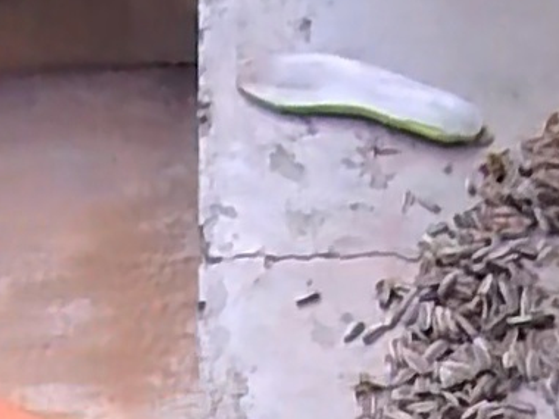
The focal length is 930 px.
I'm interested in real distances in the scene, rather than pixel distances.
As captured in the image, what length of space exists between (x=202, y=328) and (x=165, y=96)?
1209mm

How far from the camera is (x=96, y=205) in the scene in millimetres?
1763

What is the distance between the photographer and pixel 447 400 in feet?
1.915

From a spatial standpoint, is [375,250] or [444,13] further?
[444,13]

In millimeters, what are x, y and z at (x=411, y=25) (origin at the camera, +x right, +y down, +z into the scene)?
(130, -182, 915)

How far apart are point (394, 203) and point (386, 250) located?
50mm

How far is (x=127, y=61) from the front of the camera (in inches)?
73.80

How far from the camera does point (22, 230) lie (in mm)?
1721

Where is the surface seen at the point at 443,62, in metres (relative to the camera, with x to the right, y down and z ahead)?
(0.159, -0.143, 0.894)

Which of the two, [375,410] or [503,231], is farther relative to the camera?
[503,231]

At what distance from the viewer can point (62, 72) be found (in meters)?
1.888

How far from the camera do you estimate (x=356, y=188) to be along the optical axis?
2.426 ft

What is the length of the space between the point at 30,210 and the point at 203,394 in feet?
3.962

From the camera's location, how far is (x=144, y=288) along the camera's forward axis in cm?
160.8

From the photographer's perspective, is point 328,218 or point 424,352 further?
point 328,218

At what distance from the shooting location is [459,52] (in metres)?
0.893

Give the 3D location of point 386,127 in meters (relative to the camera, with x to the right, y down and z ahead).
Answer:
(0.090, -0.069, 0.775)

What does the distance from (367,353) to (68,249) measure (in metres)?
1.156

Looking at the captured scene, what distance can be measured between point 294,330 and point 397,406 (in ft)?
0.317

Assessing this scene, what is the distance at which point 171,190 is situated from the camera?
5.730 ft

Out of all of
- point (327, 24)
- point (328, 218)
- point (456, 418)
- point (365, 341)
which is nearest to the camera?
point (456, 418)

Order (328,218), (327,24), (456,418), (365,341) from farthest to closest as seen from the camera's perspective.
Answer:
1. (327,24)
2. (328,218)
3. (365,341)
4. (456,418)

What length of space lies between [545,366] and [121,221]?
3.955 ft
